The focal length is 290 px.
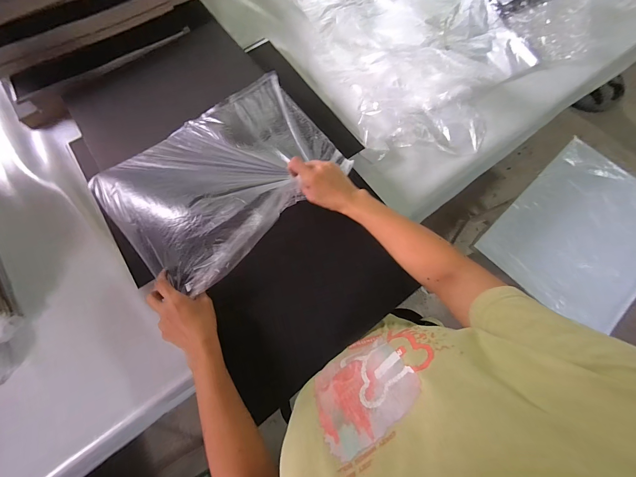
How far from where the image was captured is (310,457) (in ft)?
0.812

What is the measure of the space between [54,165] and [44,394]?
462mm

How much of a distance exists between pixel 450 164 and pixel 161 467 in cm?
145.3

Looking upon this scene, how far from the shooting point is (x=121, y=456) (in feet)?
3.530

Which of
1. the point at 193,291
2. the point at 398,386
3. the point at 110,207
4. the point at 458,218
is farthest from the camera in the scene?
the point at 458,218

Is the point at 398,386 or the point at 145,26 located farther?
the point at 145,26

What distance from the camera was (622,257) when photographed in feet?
2.549

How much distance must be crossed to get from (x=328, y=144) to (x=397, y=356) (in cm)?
40.1

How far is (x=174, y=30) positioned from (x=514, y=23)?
798 mm

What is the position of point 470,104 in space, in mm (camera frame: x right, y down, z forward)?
(338, -296, 652)

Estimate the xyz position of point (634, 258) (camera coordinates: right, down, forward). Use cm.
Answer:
(84.7, 5.4, 78.8)

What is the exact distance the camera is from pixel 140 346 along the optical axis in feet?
1.754

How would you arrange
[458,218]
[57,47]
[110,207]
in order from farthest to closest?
[458,218] → [57,47] → [110,207]

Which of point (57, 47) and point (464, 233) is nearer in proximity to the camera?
point (57, 47)

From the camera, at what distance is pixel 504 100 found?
2.237ft

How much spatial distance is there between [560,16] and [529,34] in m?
0.071

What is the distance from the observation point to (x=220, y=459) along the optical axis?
0.359m

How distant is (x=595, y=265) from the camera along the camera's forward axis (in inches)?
30.67

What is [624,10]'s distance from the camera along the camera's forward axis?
29.11 inches

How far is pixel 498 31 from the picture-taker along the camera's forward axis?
708 mm

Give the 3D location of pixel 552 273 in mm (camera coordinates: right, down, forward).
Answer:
(619, 92, 777)

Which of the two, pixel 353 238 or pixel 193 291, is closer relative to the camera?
pixel 193 291

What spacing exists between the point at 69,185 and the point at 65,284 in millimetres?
222
